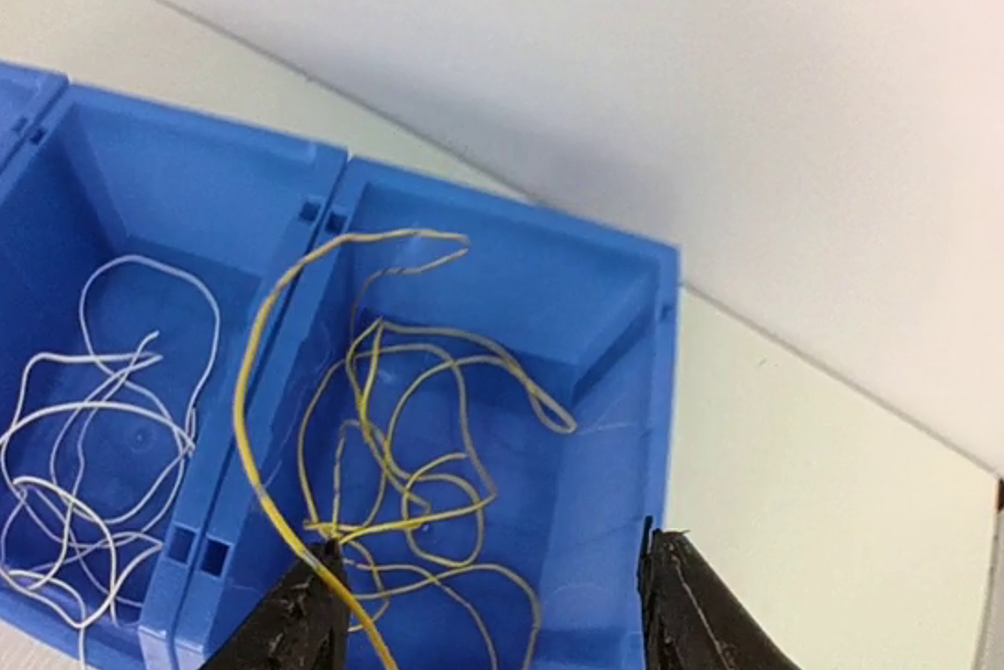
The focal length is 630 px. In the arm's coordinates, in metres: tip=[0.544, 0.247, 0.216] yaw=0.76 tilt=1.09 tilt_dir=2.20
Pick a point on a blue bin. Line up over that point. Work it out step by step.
Blue bin: pixel (576, 295)
Spot straight below the gripper: (391, 613)
Error right in the image ≈ 0.074 m
Error up in the image ≈ 0.141 m
Image right, in the arm's axes = (cos(yaw), sin(yaw)) = (cos(0.76), sin(0.76)) = (0.725, 0.689)
Image up, in the arm's axes = (-sin(yaw), cos(yaw)) = (-0.689, 0.725)
Move = error right × image right + error up × image up = 0.074 × (0.725, 0.689) + 0.141 × (-0.689, 0.725) = (-0.043, 0.153) m
Goal = tip + move = (0.544, 0.247) + (-0.043, 0.153) = (0.501, 0.400) m
Length of the move = √((-0.043)² + 0.153²) = 0.159 m
Lined up before the move (within 0.02 m)? 0.159 ≥ 0.02, so no
